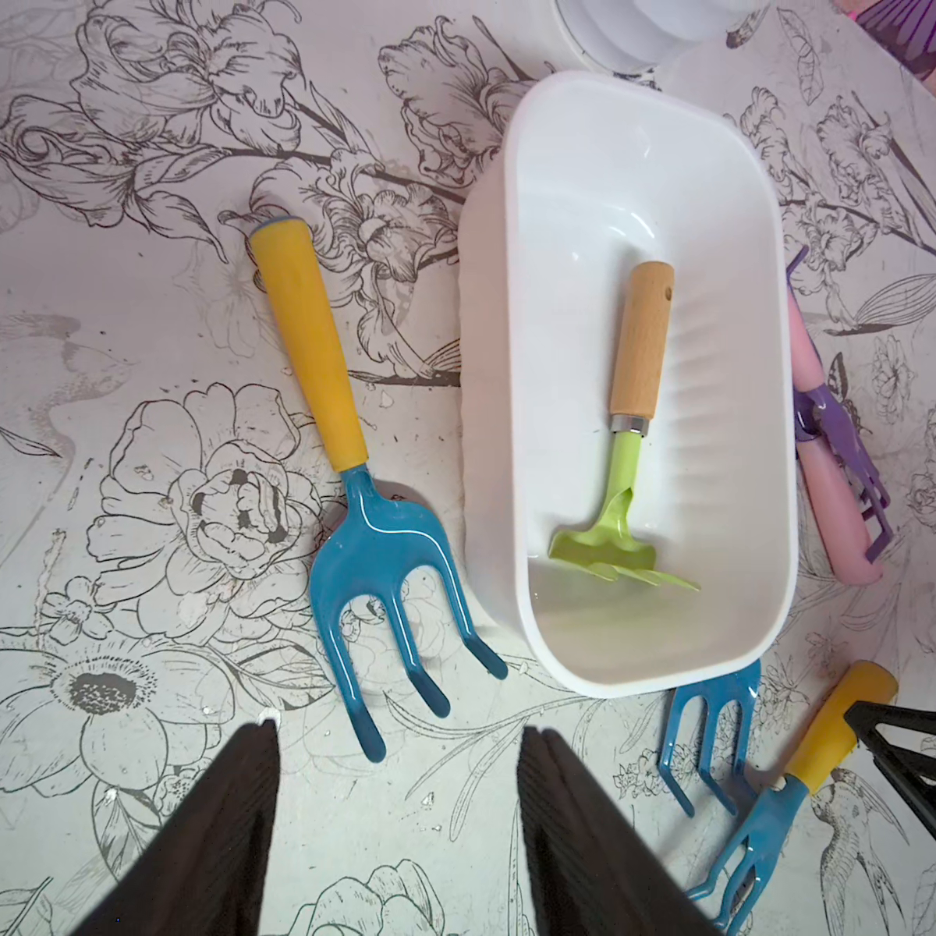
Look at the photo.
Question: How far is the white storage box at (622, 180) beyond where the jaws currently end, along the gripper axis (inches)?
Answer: 9.7 inches

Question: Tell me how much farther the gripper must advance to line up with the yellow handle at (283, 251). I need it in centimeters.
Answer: 16.6 centimeters

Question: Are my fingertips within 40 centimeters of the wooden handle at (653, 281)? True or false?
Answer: true

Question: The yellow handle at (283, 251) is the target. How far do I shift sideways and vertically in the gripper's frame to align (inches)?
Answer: 1.9 inches to the left / 2.4 inches up

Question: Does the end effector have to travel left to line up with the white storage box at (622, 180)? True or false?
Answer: false

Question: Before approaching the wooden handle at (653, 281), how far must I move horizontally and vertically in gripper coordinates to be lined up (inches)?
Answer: 5.3 inches to the right / 1.6 inches up

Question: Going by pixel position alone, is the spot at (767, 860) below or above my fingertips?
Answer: below

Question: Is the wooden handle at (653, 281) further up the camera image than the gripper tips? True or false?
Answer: true

